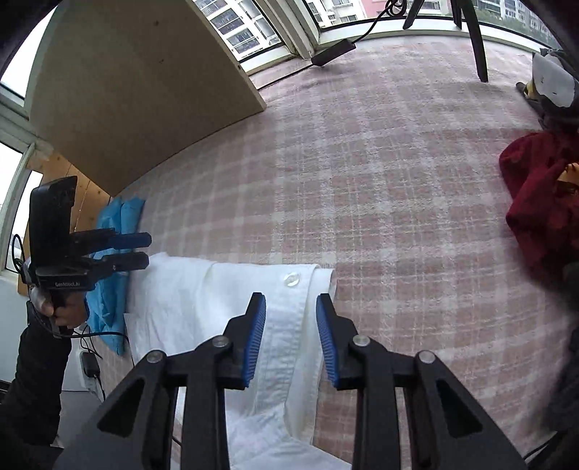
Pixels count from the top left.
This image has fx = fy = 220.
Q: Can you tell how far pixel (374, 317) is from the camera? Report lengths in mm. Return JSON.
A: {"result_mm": 152}
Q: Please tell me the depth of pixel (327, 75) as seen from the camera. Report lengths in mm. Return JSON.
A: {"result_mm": 242}
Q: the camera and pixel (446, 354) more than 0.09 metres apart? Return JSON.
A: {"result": true}
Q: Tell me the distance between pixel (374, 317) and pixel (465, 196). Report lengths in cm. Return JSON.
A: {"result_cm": 12.4}
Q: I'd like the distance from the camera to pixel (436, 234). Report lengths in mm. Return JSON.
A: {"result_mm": 145}
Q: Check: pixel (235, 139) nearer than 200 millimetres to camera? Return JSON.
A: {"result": false}
